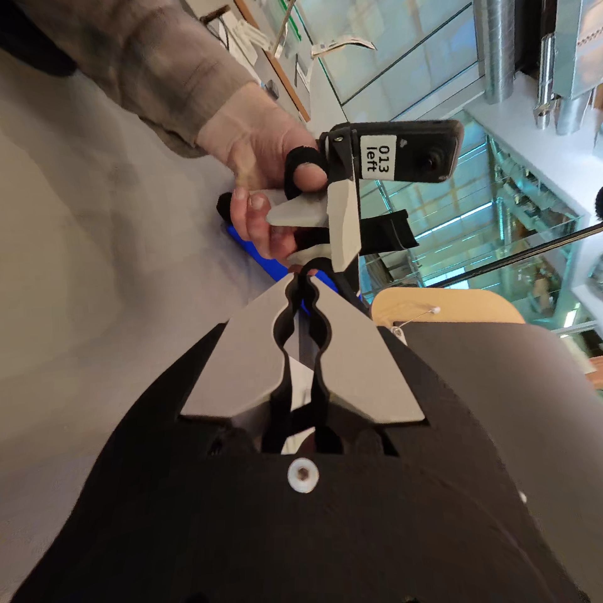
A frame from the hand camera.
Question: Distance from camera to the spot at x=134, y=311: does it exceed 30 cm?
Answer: nope

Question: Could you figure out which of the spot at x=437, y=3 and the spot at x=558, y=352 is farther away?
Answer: spot at x=437, y=3

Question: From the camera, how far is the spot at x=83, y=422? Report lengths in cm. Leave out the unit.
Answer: 17.4

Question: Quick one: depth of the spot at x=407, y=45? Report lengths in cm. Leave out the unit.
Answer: 377.3

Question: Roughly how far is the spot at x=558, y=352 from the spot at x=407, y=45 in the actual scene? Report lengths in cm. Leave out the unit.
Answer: 531.3

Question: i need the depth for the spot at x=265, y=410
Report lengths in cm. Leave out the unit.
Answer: 6.8

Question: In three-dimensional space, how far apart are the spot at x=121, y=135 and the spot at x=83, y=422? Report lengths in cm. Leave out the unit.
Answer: 30.0

